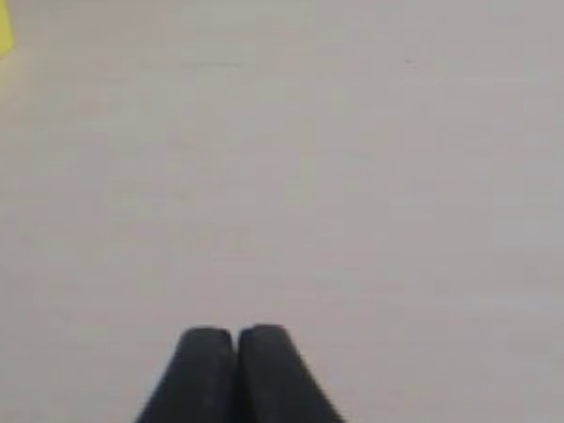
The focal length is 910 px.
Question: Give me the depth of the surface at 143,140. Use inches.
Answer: It's 19.8 in away.

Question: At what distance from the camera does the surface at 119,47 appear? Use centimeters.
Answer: Around 59.2 cm.

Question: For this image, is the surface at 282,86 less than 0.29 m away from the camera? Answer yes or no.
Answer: No

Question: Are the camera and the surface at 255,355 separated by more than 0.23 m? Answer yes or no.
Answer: No

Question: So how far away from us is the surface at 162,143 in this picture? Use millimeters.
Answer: It's roughly 499 mm from the lens.

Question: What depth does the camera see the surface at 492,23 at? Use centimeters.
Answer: Looks like 60.2 cm.

